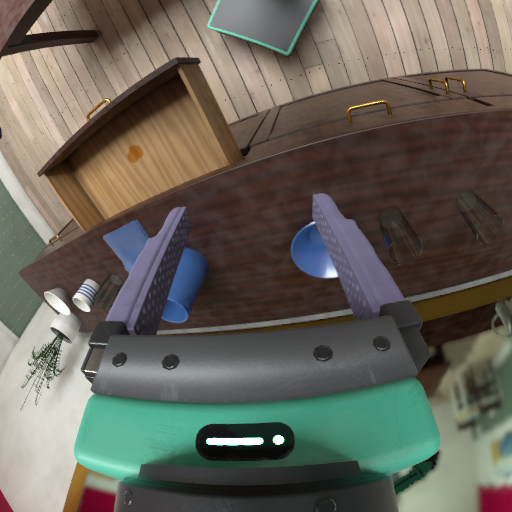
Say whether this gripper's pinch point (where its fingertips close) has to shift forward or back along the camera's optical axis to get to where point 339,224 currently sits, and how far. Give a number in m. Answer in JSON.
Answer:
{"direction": "back", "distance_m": 0.042}

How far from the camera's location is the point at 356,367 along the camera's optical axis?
52 mm

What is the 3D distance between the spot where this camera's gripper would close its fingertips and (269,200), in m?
0.38

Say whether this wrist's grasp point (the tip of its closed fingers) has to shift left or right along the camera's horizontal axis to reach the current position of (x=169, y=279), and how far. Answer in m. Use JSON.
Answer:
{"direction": "left", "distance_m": 0.038}

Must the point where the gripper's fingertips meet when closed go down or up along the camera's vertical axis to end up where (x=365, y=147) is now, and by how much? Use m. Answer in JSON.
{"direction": "up", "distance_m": 0.171}

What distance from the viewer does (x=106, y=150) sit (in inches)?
26.80

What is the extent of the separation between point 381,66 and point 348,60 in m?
0.18

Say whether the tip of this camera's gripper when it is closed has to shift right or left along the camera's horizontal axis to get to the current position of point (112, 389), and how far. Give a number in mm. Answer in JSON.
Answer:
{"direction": "left", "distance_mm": 31}

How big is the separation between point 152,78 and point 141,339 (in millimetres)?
568

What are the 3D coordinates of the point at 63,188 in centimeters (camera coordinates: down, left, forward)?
(-23.3, 66.6, 70.2)

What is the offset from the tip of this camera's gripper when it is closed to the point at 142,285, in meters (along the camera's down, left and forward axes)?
(0.041, 0.043, -0.067)

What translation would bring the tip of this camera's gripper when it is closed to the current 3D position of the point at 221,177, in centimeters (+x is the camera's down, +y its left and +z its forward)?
(-13.1, 6.7, 34.3)

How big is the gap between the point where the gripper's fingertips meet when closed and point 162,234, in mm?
60

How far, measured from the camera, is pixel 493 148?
345 mm

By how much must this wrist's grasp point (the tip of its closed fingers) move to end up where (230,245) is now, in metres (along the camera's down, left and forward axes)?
(0.004, 0.058, 0.461)

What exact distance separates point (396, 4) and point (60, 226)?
125.13 inches

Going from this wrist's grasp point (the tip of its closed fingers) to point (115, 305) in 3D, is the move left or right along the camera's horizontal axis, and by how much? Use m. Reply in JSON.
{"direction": "left", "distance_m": 0.051}

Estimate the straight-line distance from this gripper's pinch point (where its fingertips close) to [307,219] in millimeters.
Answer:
401

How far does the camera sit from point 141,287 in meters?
0.10

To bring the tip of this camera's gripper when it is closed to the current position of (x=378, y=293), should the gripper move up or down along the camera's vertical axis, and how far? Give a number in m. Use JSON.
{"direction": "down", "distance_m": 0.042}
